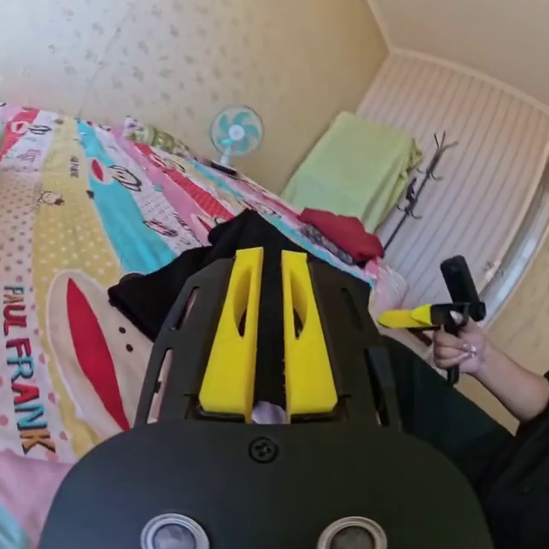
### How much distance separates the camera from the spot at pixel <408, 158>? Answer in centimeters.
205.5 centimeters.

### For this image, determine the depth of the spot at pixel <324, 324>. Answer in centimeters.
8.6 centimeters.

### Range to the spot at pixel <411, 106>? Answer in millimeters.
2178 millimeters.

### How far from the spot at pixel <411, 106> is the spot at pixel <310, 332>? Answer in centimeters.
327.6 centimeters.

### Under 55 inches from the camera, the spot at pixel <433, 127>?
No.

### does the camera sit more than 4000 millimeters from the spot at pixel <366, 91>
No.

